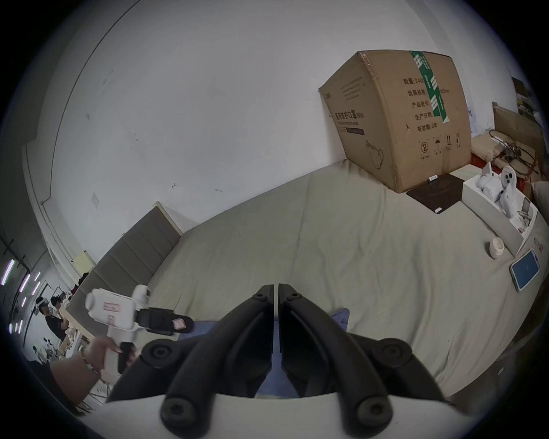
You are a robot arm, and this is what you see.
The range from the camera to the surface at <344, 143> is eighty-eight centimetres.
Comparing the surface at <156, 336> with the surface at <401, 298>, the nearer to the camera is the surface at <401, 298>.
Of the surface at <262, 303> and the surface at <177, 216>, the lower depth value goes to the surface at <262, 303>.
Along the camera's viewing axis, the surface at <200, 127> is ninety centimetres out.
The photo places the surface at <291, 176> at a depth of one hundred seven centimetres.
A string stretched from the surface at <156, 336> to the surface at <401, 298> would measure seventy-seven centimetres.
